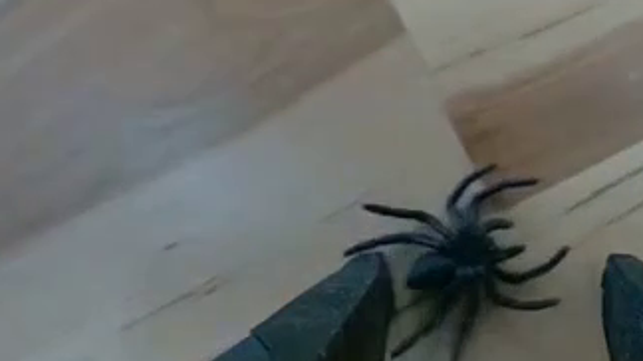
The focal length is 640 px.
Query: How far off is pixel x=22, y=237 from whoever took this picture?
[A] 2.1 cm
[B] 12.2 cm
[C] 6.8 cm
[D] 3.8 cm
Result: B
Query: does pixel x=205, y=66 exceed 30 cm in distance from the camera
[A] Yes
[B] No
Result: B
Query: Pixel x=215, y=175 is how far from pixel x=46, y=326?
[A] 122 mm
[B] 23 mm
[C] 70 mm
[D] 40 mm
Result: D
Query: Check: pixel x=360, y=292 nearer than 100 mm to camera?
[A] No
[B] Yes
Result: B
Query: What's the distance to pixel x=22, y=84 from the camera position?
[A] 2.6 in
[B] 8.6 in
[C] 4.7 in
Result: C
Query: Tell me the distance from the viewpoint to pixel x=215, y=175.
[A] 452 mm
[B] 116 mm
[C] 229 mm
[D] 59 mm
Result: B
